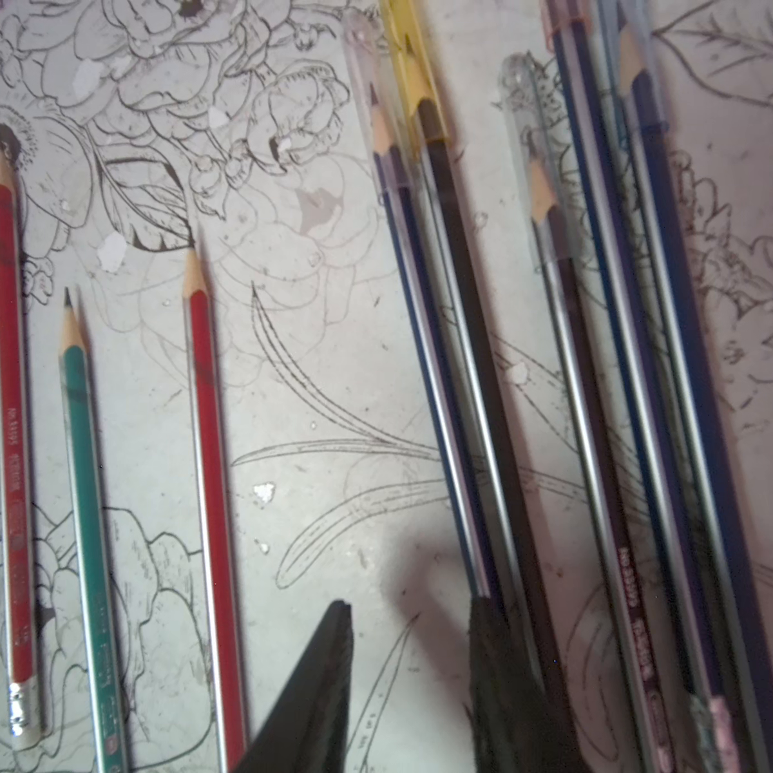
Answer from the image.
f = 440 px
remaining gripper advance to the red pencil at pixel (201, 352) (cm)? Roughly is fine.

5

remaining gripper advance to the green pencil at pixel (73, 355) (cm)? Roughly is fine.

6

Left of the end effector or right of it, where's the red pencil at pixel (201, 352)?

left

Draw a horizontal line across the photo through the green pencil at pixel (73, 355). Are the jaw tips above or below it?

below

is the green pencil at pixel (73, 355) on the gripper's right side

no

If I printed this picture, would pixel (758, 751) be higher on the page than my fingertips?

no

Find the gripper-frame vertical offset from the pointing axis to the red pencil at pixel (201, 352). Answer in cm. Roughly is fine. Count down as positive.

-4

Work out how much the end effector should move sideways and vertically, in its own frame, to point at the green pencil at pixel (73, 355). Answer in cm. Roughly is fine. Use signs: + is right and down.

-10, -3

